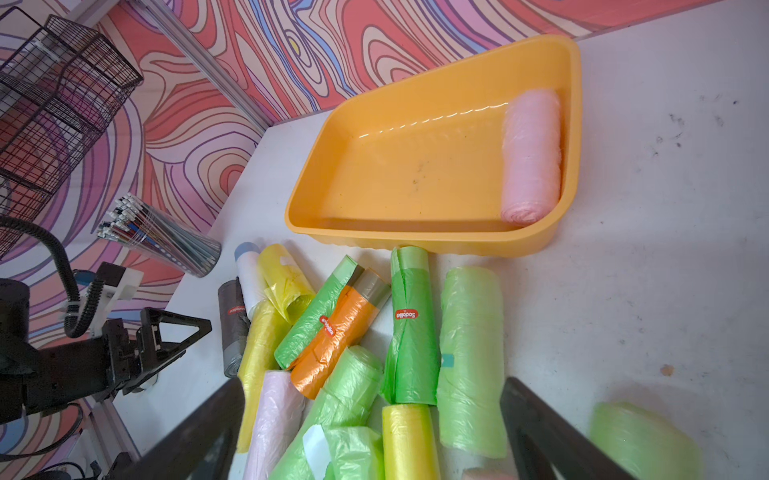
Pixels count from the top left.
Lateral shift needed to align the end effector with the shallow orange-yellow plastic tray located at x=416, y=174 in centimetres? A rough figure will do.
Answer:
right by 6 centimeters
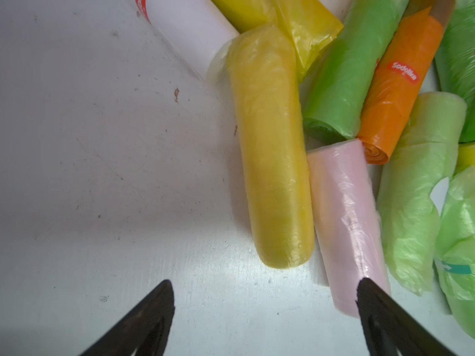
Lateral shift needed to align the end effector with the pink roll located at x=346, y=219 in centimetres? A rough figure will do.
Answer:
right by 6 centimeters
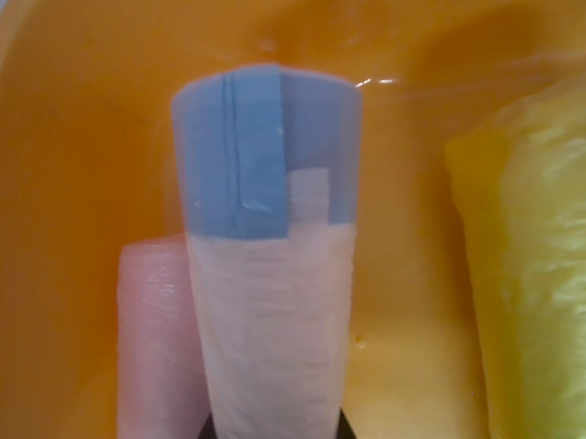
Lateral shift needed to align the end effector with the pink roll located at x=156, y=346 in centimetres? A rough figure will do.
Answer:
left by 4 centimeters
